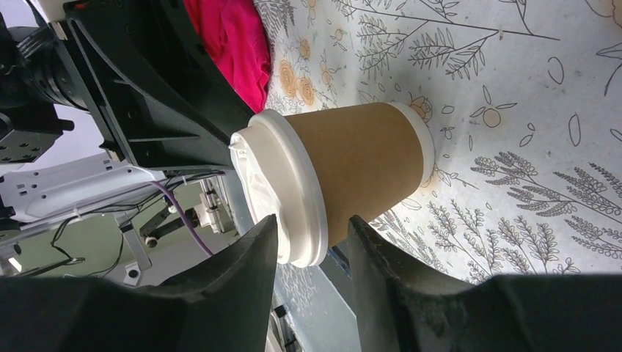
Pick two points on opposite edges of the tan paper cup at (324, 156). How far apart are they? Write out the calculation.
Actual span ~ 7.0 cm
Opposite edges: (293, 115), (371, 218)
Span in pixels = sqrt((371 - 293)**2 + (218 - 115)**2) = 129 px
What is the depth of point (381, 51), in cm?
20.2
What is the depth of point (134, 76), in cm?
18.2
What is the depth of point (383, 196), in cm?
17.6
